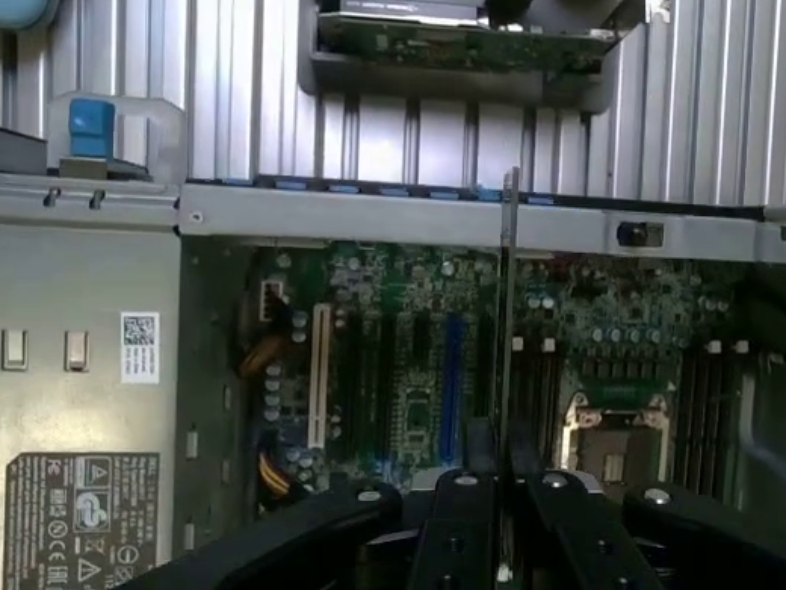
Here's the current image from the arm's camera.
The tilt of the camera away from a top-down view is 7°.
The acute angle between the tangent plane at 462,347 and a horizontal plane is 4°.
